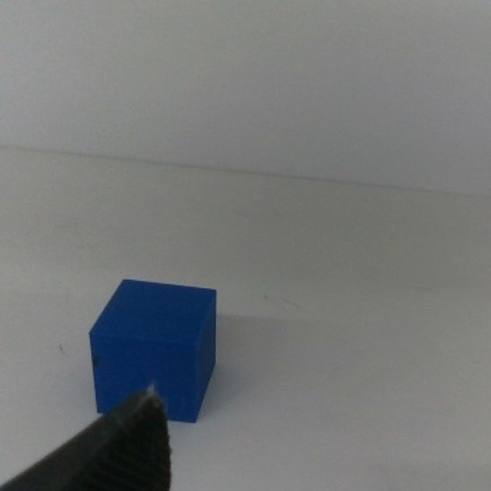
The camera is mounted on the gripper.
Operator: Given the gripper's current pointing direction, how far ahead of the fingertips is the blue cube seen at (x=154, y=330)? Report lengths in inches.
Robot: 7.4 inches
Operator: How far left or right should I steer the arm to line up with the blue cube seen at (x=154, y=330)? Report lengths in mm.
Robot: Left 96 millimeters
